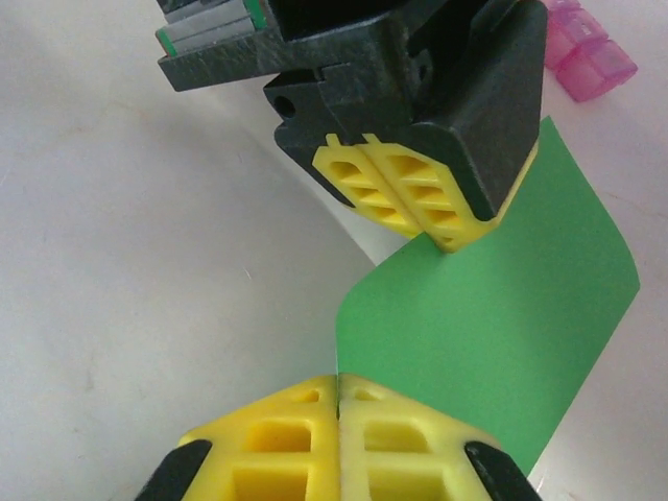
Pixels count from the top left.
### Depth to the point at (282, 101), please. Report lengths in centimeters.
9 cm

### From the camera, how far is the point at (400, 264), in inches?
5 in

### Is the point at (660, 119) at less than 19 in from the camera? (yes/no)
Yes

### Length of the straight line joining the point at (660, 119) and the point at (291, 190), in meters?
0.28 m

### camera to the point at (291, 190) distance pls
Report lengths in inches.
7 in

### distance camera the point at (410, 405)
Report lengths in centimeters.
8 cm

